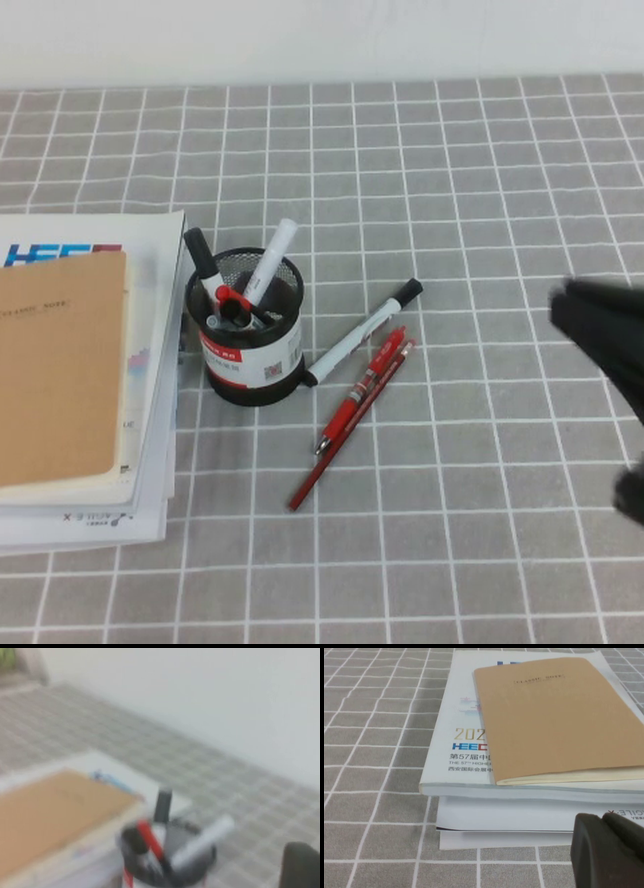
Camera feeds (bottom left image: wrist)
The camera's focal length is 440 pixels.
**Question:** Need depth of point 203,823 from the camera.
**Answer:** About 0.614 metres.

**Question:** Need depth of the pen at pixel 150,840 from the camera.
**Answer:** About 0.398 metres.

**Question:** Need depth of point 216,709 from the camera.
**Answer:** About 0.823 metres.

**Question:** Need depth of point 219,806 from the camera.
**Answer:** About 0.659 metres.

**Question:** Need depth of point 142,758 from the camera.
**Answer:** About 0.778 metres.

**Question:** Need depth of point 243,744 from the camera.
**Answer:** About 0.803 metres.

